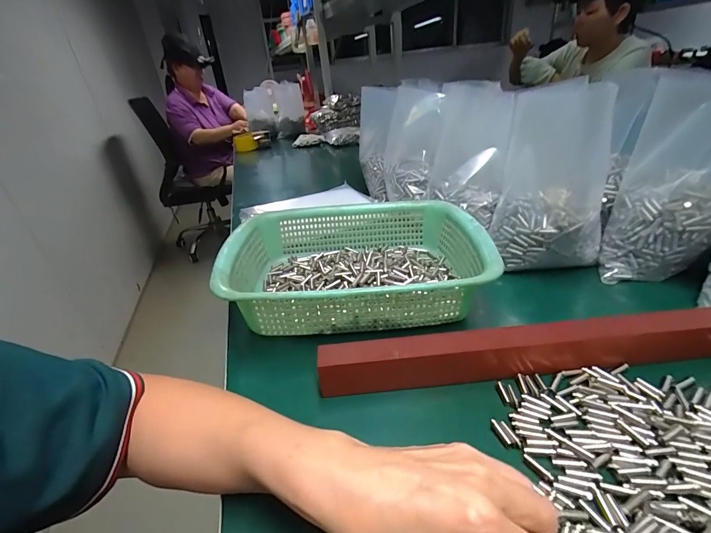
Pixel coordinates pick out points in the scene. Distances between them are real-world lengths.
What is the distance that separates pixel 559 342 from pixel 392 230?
0.906 ft

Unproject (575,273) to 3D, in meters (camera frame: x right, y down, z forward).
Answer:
(0.291, 0.009, 0.463)

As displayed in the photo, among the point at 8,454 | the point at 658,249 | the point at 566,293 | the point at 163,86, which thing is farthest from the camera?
the point at 163,86

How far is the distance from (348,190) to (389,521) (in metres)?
0.65

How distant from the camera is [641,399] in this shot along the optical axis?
0.28m

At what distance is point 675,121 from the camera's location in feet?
1.25

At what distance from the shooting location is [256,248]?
466 millimetres

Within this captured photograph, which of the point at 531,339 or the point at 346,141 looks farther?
the point at 346,141

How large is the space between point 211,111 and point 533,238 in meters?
1.93

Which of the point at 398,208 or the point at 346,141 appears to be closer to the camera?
the point at 398,208

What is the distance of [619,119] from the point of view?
46.3 centimetres

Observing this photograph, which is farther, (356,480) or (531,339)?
(531,339)

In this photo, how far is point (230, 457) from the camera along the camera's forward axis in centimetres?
21.3

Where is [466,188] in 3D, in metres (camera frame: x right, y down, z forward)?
(0.165, -0.117, 0.525)

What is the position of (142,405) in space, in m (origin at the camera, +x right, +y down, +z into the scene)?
(-0.158, 0.103, 0.259)

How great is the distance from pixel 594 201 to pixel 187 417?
0.47 m

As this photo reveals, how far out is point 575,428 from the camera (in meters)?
0.26

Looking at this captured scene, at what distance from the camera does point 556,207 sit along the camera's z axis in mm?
429

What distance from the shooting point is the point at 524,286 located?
46.8cm

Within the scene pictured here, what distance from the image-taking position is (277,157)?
1299 mm

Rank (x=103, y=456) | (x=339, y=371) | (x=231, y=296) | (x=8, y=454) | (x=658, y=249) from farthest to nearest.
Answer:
1. (x=658, y=249)
2. (x=231, y=296)
3. (x=339, y=371)
4. (x=103, y=456)
5. (x=8, y=454)

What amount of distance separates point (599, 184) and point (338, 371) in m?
0.38

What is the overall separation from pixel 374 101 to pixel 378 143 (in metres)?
0.08
